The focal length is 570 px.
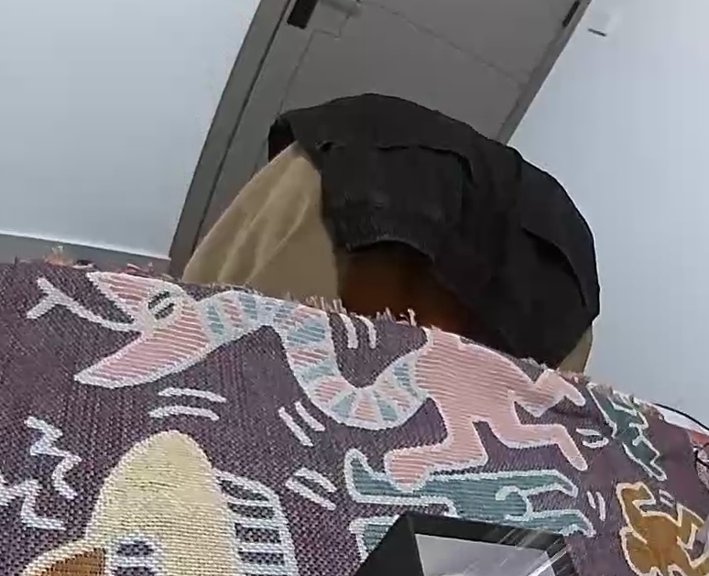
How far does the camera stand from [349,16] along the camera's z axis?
1.468m

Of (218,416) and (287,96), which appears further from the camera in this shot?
(287,96)

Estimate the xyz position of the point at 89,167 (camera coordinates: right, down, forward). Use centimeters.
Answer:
(-75.2, -39.0, 149.8)

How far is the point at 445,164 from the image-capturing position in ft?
2.197

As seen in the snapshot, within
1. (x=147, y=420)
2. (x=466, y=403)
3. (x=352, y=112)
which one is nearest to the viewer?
(x=147, y=420)

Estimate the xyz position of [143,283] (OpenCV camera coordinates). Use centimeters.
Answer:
(-14.5, -0.8, 37.3)

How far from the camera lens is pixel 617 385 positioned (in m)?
1.226

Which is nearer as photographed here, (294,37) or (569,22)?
(294,37)

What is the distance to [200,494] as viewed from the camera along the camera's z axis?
272 mm

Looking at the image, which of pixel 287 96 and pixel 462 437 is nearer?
pixel 462 437

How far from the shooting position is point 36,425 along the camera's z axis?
26.0cm

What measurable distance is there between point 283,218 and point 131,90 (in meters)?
1.084

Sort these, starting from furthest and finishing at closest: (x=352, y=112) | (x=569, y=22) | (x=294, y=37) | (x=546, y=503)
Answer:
(x=569, y=22) → (x=294, y=37) → (x=352, y=112) → (x=546, y=503)

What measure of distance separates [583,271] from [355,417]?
0.505 meters

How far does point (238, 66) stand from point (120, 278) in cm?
127.2

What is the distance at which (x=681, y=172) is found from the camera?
3.902 ft

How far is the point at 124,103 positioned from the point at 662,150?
140.2cm

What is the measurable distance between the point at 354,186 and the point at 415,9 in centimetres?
116.8

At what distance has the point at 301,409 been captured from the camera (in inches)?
14.45

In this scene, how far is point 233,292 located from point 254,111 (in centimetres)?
127.5

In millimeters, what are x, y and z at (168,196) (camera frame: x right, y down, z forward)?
(-552, -297, 1638)

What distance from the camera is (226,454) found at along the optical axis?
306mm

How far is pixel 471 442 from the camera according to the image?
0.421 m
